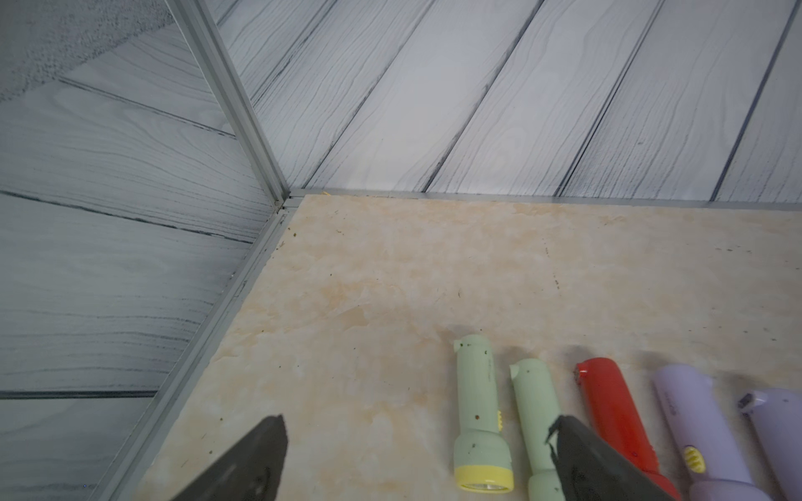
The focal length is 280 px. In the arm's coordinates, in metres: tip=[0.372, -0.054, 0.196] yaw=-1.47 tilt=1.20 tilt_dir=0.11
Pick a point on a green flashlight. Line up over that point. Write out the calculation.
Green flashlight: at (483, 460)
Where the gripper would land: (418, 488)
Gap right in the picture ≈ 0.049 m
Gap up in the picture ≈ 0.012 m
Picture right, in the arm's axes = (cos(yaw), sin(yaw)) = (cos(-1.47), sin(-1.47)) = (0.101, -0.995)
Picture up, in the arm's axes = (-sin(yaw), cos(yaw)) = (0.995, 0.101)
Move = gap right × picture right + gap up × picture up = 0.049 × (0.101, -0.995) + 0.012 × (0.995, 0.101) = (0.017, -0.048) m
New position = tip + move = (0.372, -0.054) + (0.017, -0.048) = (0.389, -0.102) m
Length of the move = √(0.017² + (-0.048)²) = 0.051 m
Lined up to begin with (within 0.02 m)? 0.051 ≥ 0.02, so no
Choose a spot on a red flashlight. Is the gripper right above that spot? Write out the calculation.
Red flashlight: at (600, 380)
Where the gripper would land: (418, 488)
Gap right in the picture ≈ 0.168 m
Gap up in the picture ≈ 0.070 m
Picture right, in the arm's axes = (cos(yaw), sin(yaw)) = (cos(-1.47), sin(-1.47)) = (0.101, -0.995)
Picture up, in the arm's axes = (-sin(yaw), cos(yaw)) = (0.995, 0.101)
Move = gap right × picture right + gap up × picture up = 0.168 × (0.101, -0.995) + 0.070 × (0.995, 0.101) = (0.087, -0.160) m
New position = tip + move = (0.372, -0.054) + (0.087, -0.160) = (0.459, -0.214) m
Length of the move = √(0.087² + (-0.160)²) = 0.182 m
Lined up (within 0.02 m)? 0.182 ≥ 0.02, so no
